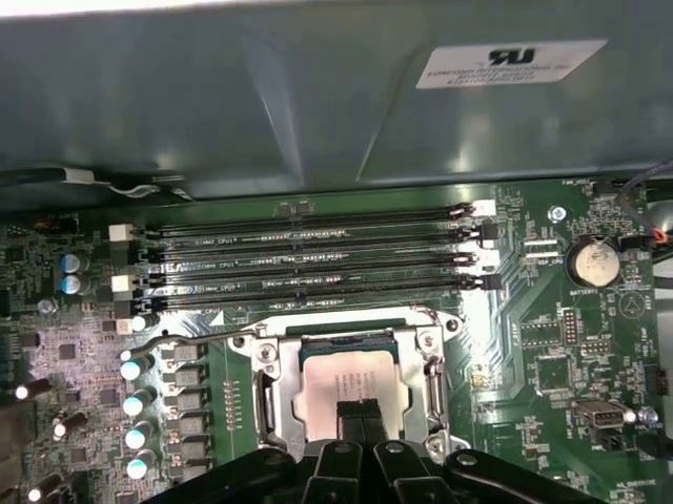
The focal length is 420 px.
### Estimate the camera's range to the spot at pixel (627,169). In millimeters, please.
183

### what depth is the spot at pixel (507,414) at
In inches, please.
7.3

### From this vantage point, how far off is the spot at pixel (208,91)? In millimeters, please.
84

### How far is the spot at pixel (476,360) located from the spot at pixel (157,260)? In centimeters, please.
14.6

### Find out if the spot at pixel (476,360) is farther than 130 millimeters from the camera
Yes

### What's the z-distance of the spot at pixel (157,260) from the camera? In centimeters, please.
17.7

